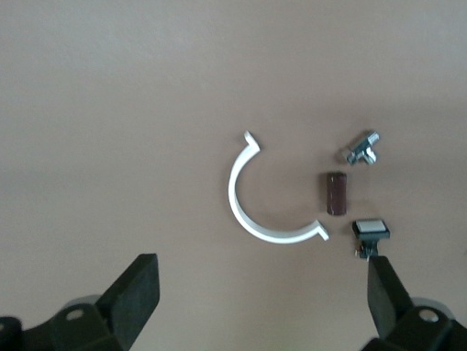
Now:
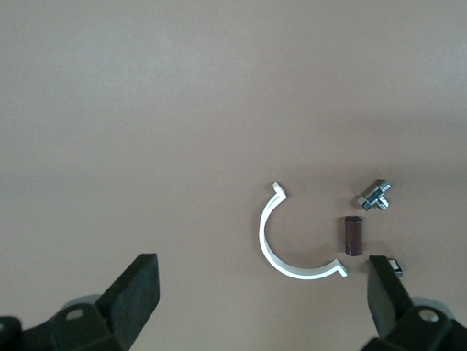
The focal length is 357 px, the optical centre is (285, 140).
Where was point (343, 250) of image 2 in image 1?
[325, 210]
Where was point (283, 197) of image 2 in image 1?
[257, 149]
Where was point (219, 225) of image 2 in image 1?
[183, 183]
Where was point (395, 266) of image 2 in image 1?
[383, 227]
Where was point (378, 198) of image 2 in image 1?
[365, 151]
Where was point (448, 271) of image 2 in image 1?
[439, 232]
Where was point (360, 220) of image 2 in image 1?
[344, 175]
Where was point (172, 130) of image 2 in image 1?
[124, 70]
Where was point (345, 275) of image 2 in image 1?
[326, 237]
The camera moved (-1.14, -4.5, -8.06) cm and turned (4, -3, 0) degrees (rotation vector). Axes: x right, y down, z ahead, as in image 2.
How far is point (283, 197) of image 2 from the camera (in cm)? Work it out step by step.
Match in image 1: (257, 149)
Lens distortion: small
Without the rotation = (257, 149) rotated by (-4, 3, 0) degrees = (276, 174)
Shift in y = 174 − 197 = -23 px
Pixels from centre = 174 − 140 = 34 px
Depth = (focal length × move down − pixels from centre × move ahead) / shift = (357 × (-4.5) − 34 × (-8.06)) / (-23) = (-1606.5 − (-274.04)) / (-23) = -1332.46 / (-23) = 57.9 cm
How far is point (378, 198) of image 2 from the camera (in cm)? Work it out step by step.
Match in image 1: (365, 151)
Lens distortion: small
Without the rotation = (365, 151) rotated by (-4, 3, 0) degrees = (385, 176)
Shift in y = 176 − 198 = -22 px
Pixels from centre = 176 − 140 = 36 px
Depth = (focal length × move down − pixels from centre × move ahead) / shift = (357 × (-4.5) − 36 × (-8.06)) / (-22) = (-1606.5 − (-290.16)) / (-22) = -1316.34 / (-22) = 59.8 cm
